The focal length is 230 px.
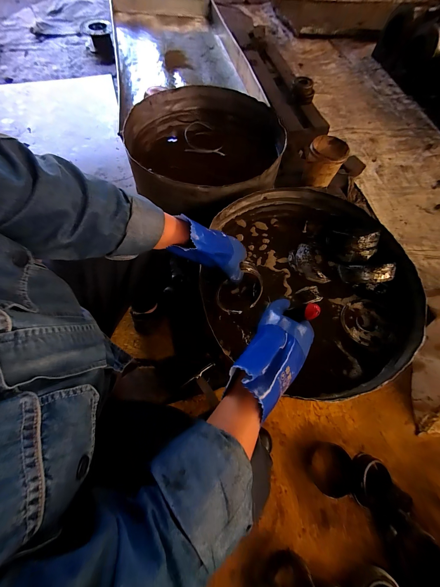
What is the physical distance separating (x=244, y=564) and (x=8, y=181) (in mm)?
846

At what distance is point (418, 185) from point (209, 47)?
1.266 metres

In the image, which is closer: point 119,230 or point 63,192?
point 63,192

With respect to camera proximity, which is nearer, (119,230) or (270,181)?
(119,230)

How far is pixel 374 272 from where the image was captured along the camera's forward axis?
533mm

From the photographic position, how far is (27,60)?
1.301 m

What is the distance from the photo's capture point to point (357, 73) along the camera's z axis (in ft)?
4.038

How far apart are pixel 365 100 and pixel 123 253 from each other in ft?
5.085

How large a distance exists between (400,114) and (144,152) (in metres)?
1.279

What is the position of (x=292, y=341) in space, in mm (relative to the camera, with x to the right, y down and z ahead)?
(94, 62, 301)

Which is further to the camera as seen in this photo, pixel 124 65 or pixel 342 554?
pixel 124 65

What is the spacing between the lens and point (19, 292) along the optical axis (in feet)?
0.785

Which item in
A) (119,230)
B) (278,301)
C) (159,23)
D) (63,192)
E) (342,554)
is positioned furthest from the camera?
(159,23)

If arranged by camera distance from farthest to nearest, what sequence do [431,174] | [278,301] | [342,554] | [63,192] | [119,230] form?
[431,174], [342,554], [278,301], [119,230], [63,192]

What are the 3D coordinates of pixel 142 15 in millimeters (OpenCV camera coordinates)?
(-431, -1545, 1280)

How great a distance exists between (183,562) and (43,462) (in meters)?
0.129

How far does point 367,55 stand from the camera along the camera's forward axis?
1.250m

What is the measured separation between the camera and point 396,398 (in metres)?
0.732

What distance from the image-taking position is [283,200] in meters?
0.660

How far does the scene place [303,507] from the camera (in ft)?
1.951

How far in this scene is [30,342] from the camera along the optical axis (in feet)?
0.697

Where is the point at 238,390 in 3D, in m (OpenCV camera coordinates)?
(0.022, 0.115, 0.271)
